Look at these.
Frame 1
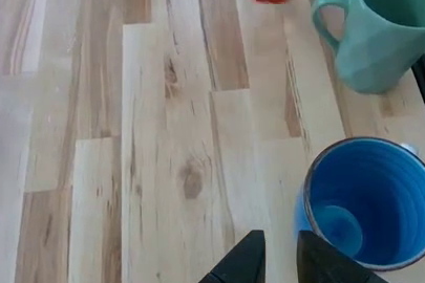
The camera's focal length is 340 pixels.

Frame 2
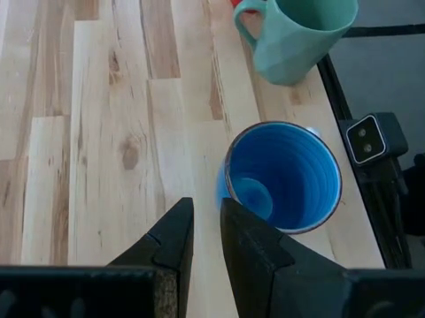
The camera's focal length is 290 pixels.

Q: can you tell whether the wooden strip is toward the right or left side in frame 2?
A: left
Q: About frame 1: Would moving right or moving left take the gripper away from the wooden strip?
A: right
